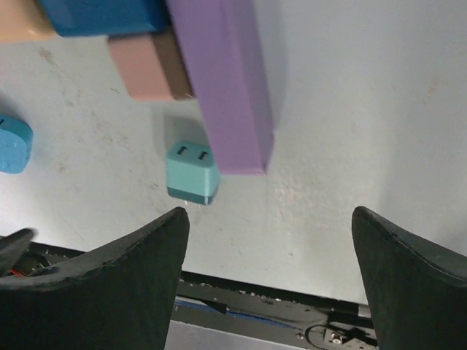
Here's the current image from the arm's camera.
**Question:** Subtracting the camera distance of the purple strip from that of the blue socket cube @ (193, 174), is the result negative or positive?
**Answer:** positive

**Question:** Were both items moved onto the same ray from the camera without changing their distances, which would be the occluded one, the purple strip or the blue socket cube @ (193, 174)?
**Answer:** the blue socket cube

